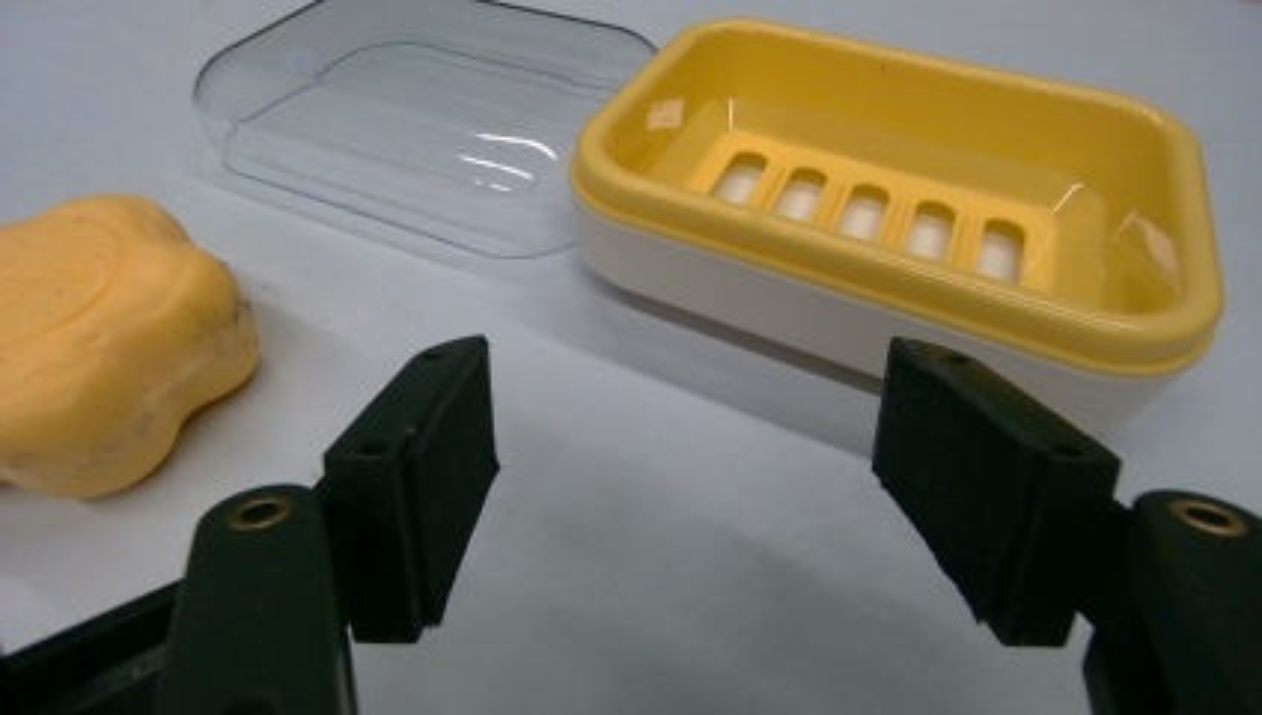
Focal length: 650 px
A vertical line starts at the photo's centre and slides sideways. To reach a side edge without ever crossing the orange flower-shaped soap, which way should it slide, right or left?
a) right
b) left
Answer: a
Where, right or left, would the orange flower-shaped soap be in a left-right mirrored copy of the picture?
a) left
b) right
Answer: b
